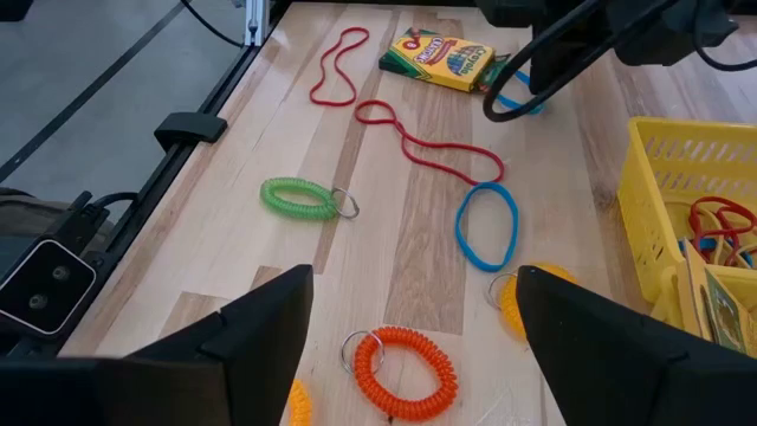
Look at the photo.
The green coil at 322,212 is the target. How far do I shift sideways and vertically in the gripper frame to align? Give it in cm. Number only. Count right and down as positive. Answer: [-5.1, +3.9]
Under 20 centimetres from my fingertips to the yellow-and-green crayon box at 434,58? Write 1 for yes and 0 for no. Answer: 0
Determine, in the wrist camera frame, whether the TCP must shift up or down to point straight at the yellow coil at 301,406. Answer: down
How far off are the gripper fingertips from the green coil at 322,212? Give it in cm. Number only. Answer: 17.3
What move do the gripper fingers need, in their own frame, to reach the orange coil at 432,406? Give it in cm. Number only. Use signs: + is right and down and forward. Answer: [+1.6, +10.3, +5.1]
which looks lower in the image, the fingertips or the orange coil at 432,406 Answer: the orange coil at 432,406
